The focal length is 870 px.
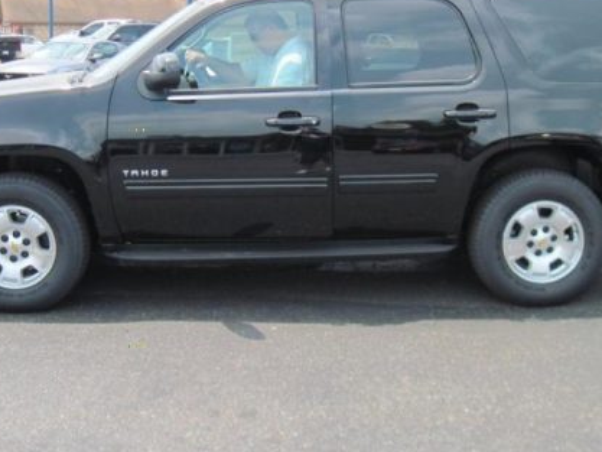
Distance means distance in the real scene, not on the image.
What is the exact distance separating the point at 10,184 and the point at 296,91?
171 cm

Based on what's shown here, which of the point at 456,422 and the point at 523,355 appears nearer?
the point at 456,422

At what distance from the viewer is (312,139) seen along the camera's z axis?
492cm

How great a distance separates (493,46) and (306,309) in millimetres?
1911

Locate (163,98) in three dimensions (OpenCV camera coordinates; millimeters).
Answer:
(-776, -719, 4899)

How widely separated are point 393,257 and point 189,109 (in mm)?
1467

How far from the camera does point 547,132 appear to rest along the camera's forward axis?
5053 millimetres

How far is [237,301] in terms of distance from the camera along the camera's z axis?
5379mm

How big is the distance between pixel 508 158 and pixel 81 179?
252 cm

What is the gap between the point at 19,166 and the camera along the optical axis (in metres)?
5.14

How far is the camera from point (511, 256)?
518 centimetres

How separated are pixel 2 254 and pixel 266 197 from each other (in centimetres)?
156

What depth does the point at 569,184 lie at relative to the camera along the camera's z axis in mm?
5153

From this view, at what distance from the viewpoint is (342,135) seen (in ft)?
16.2

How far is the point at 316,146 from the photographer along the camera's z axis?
493 centimetres

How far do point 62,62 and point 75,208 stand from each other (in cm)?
1205

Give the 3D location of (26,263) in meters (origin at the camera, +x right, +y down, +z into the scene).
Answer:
(-1.58, 0.22, 5.03)

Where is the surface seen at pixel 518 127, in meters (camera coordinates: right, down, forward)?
(1.27, -0.57, 5.03)

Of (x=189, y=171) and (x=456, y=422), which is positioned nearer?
(x=456, y=422)

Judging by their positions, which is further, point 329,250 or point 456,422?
point 329,250

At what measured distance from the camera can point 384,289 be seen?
18.6ft
